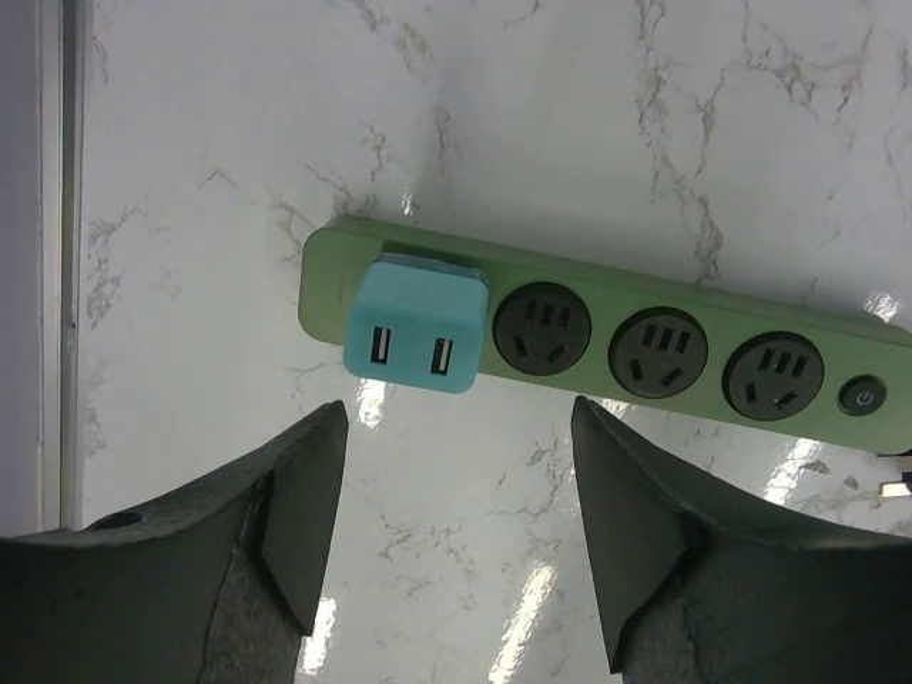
For a viewer looking at a mirror reflection of this photo, which item sits on the left-hand side, the green power strip near [859, 349] or the plug near [419, 309]? Answer: The green power strip.
If someone who confuses left with right were asked to point at the object on the right here, which would they point at, the plug near [419, 309] or the green power strip near [859, 349]? Answer: The plug.
